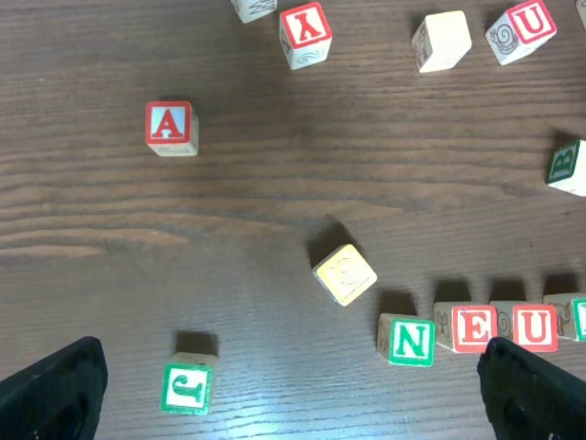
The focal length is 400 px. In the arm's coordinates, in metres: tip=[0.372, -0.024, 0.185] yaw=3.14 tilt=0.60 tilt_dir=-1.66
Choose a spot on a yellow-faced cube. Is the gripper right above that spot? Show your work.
Yellow-faced cube: pixel (344, 274)
Spot straight below the gripper: (271, 306)
Offset right in the picture ≈ 0.047 m
Offset up in the picture ≈ 0.023 m
Picture right, in the arm's axes = (cos(yaw), sin(yaw)) = (cos(3.14), sin(3.14)) = (-1.000, 0.002)
Picture up, in the arm's axes = (-sin(yaw), cos(yaw)) = (-0.002, -1.000)
Move = offset right * picture right + offset up * picture up = 0.047 * (-1.000, 0.002) + 0.023 * (-0.002, -1.000) = (-0.047, -0.023) m
Target = tip + move = (0.372, -0.024) + (-0.047, -0.023) = (0.325, -0.047) m
Length of the move = sqrt((-0.047)^2 + (-0.023)^2) = 0.052 m
Lined up (within 0.02 m)? 0.052 >= 0.02, so no
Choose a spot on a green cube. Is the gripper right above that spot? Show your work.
Green cube: pixel (404, 337)
Spot straight below the gripper: (271, 306)
Offset right in the picture ≈ 0.086 m
Offset up in the picture ≈ -0.018 m
Picture right, in the arm's axes = (cos(yaw), sin(yaw)) = (cos(3.14), sin(3.14)) = (-1.000, 0.002)
Picture up, in the arm's axes = (-sin(yaw), cos(yaw)) = (-0.002, -1.000)
Move = offset right * picture right + offset up * picture up = 0.086 * (-1.000, 0.002) + (-0.018) * (-0.002, -1.000) = (-0.086, 0.018) m
Target = tip + move = (0.372, -0.024) + (-0.086, 0.018) = (0.286, -0.006) m
Length of the move = sqrt((-0.086)^2 + 0.018^2) = 0.088 m
Lined up (within 0.02 m)? 0.088 >= 0.02, so no
